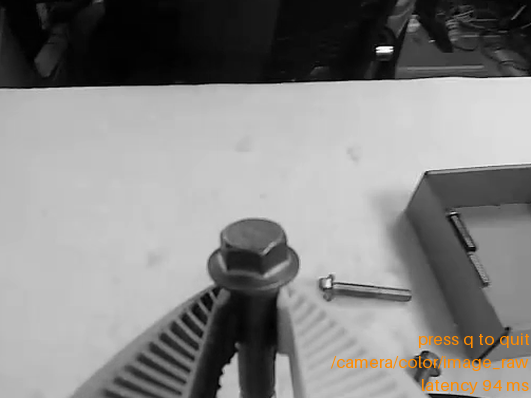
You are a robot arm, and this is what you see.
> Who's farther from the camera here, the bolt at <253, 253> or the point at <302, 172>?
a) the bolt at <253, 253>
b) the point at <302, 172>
b)
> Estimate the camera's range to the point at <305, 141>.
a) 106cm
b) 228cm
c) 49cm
c)
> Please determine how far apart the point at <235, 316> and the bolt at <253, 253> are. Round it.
2cm
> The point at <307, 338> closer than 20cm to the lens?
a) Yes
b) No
a)
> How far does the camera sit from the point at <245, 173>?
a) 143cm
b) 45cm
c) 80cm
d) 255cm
b)
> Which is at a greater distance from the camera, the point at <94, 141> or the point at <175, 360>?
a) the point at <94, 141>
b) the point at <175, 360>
a)
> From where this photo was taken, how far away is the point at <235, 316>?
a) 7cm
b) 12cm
b)
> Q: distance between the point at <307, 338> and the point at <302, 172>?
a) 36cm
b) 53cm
a)
